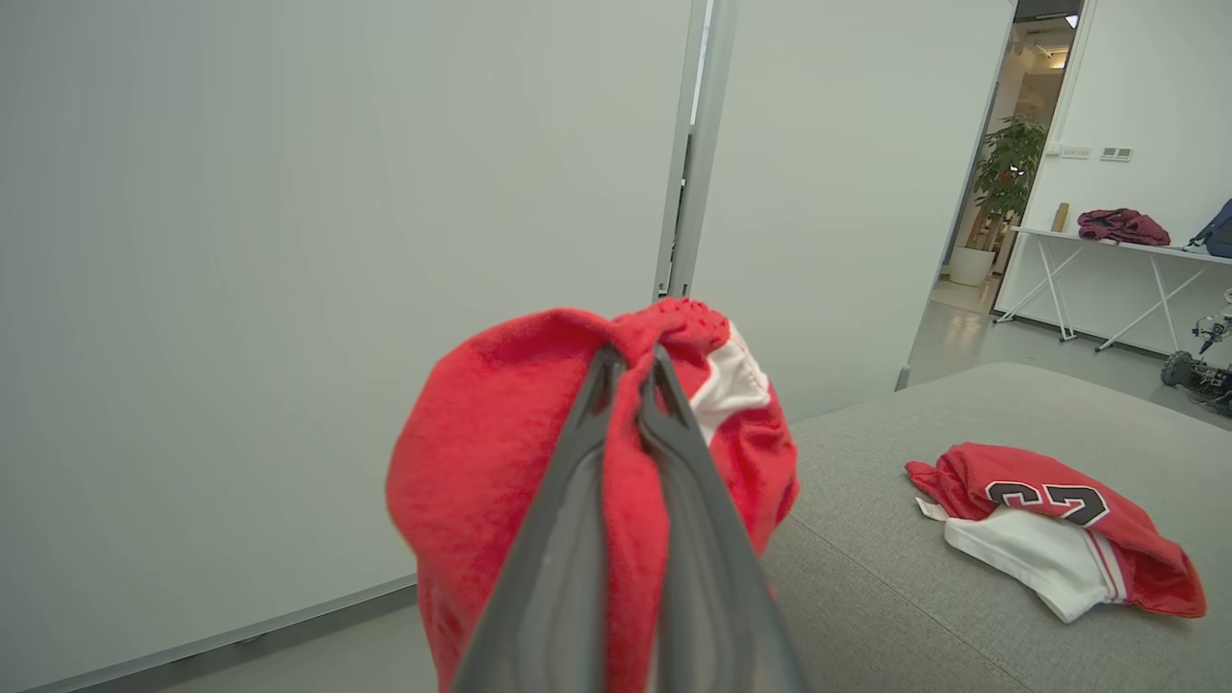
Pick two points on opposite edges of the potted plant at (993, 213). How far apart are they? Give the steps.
True span ~ 157.4 cm
Opposite edges: (974, 285), (1021, 115)
Span in the image = sqrt((1021 - 974)**2 + (285 - 115)**2) = 176 px
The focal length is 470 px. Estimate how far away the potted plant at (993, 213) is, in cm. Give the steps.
Depth = focal length * true span / span in the image = 470 * 157.4 / 176 = 420.3 cm
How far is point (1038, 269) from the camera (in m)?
3.537
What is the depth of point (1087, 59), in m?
3.162
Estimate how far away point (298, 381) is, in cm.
51.1
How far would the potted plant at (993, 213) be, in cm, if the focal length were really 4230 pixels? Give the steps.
Depth = focal length * true span / span in the image = 4230 * 157.4 / 176 = 3783.0 cm
